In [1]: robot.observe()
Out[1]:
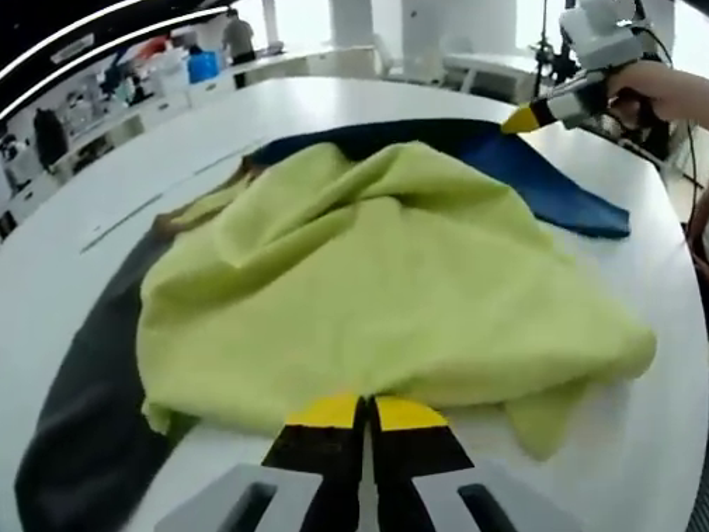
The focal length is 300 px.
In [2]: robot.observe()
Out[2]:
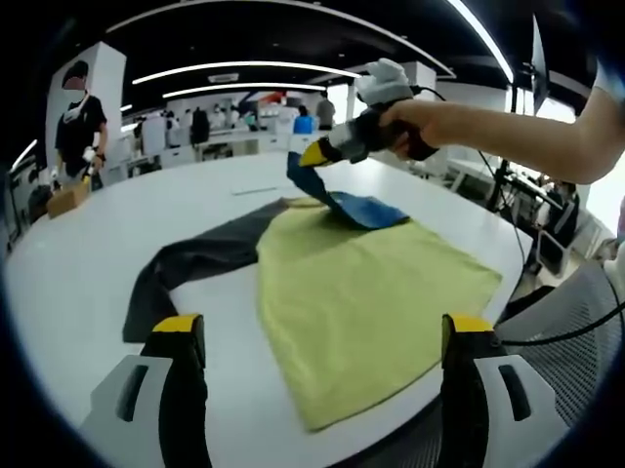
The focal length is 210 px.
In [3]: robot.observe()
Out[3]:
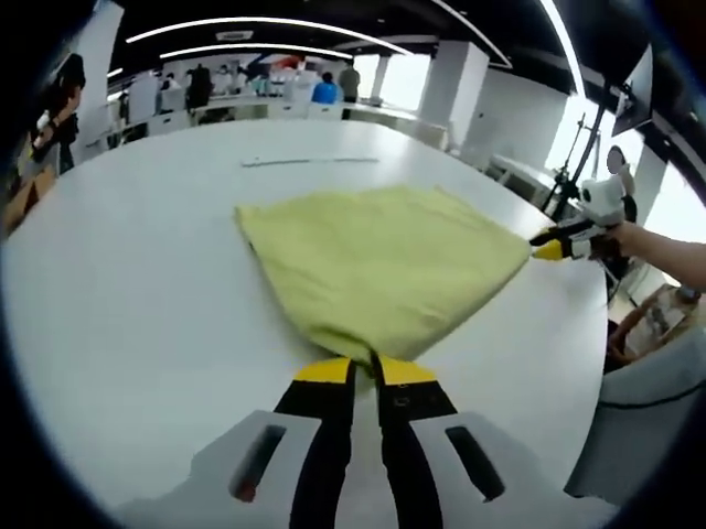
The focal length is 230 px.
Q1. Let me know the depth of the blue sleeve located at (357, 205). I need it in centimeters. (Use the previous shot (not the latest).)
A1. The camera sees the blue sleeve located at (357, 205) at a depth of 46.7 centimetres.

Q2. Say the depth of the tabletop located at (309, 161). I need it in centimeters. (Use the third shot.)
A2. The camera sees the tabletop located at (309, 161) at a depth of 40.5 centimetres.

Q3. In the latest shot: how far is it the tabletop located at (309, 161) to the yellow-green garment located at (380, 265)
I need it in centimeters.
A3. The vector from the tabletop located at (309, 161) to the yellow-green garment located at (380, 265) has a length of 29.9 centimetres.

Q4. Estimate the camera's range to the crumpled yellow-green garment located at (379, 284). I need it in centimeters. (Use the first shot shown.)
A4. From where the picture was taken, the crumpled yellow-green garment located at (379, 284) is about 15.8 centimetres away.

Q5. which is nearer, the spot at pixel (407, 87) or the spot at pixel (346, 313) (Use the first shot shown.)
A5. Of the two, the spot at pixel (407, 87) and the spot at pixel (346, 313), the one nearest the camera is the spot at pixel (346, 313).

